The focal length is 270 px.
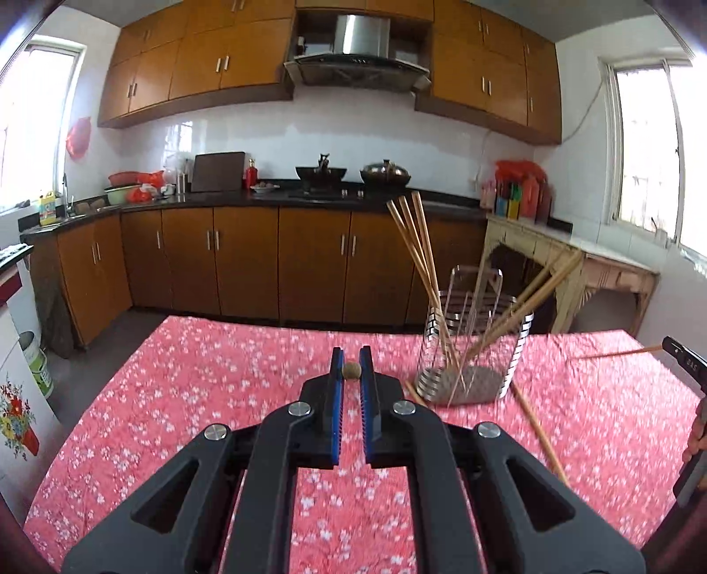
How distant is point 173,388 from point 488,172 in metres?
2.227

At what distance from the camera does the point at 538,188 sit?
1.473 metres

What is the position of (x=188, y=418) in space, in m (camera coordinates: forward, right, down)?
(0.241, -0.186, 0.148)

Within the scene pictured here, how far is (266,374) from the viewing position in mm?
336

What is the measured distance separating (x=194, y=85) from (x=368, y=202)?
1.361 m

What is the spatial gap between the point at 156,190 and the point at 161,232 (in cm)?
60.0

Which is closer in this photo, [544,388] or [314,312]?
[544,388]

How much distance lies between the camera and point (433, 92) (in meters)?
1.250

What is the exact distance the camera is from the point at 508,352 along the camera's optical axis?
422 mm

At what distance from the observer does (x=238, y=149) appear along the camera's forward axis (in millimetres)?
1638

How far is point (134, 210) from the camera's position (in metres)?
1.212

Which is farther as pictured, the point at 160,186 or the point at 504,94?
the point at 160,186

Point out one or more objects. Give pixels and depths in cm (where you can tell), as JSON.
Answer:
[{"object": "red floral tablecloth", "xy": [221, 398], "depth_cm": 28.3}, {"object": "wire utensil holder", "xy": [473, 353]}, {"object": "long bamboo chopstick", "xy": [351, 370]}]

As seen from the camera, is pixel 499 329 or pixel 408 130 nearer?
pixel 499 329

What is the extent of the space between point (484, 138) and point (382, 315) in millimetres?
1545

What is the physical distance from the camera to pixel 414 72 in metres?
1.157

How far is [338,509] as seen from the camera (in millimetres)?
177

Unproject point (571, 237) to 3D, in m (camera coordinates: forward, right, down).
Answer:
(1.070, 1.139, -0.258)
